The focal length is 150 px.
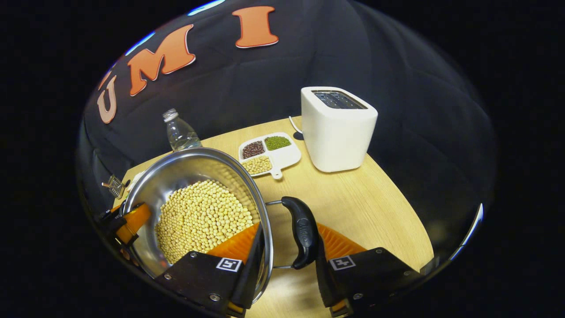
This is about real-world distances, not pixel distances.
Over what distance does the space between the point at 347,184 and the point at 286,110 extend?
44.3 centimetres

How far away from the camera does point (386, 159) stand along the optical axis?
1.988 feet

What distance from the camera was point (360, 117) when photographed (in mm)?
203

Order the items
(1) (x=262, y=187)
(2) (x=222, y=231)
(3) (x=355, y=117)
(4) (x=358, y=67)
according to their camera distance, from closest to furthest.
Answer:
(2) (x=222, y=231) < (3) (x=355, y=117) < (1) (x=262, y=187) < (4) (x=358, y=67)

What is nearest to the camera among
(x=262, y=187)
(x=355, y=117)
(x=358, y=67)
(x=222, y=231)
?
(x=222, y=231)

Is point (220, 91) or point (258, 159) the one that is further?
point (220, 91)

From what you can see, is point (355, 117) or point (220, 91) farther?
point (220, 91)

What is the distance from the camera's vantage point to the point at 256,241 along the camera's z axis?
0.093m

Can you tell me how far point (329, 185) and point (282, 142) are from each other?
0.627 ft

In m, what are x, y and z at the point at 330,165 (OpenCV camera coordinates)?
(0.097, 0.010, 0.281)

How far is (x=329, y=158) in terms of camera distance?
26.9 centimetres

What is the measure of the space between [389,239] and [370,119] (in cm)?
25.3

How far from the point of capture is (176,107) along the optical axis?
39.9 cm

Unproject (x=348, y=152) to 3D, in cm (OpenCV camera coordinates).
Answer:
(12.7, -2.0, 25.7)

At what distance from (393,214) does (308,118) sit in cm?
30.0

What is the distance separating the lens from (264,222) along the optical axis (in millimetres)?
105

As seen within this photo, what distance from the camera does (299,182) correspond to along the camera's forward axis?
298mm

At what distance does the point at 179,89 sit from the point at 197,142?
350 mm

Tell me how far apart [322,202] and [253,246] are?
19.5 cm

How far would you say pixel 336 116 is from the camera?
0.677ft

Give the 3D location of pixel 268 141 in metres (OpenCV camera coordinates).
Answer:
(-0.044, -0.066, 0.407)

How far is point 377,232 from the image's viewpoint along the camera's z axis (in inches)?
7.20

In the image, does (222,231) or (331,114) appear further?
(331,114)
